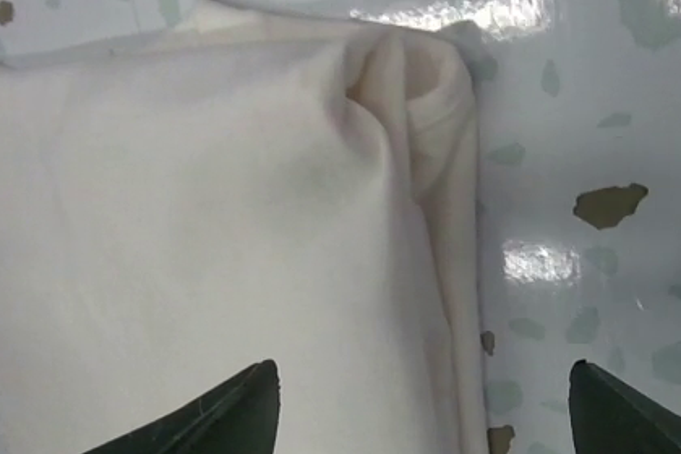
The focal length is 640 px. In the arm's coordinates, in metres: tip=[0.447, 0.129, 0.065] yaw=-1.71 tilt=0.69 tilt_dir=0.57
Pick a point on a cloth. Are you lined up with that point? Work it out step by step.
Cloth: pixel (60, 263)
Spot straight below the gripper: (509, 303)
Error right in the image ≈ -0.188 m
Error up in the image ≈ -0.008 m (measured parallel to the ground, though from here the point appears above the landing spot)
Image right, in the arm's axes = (cos(yaw), sin(yaw)) = (cos(-1.71), sin(-1.71)) = (-0.139, -0.990)
Image up, in the arm's axes = (-sin(yaw), cos(yaw)) = (0.990, -0.139)
Move = error right * image right + error up * image up = -0.188 * (-0.139, -0.990) + (-0.008) * (0.990, -0.139) = (0.018, 0.187) m
Target = tip + move = (0.447, 0.129) + (0.018, 0.187) = (0.465, 0.316) m
Distance to move = sqrt(0.018^2 + 0.187^2) = 0.188 m
Lined up (within 0.02 m)? 0.188 >= 0.02, so no
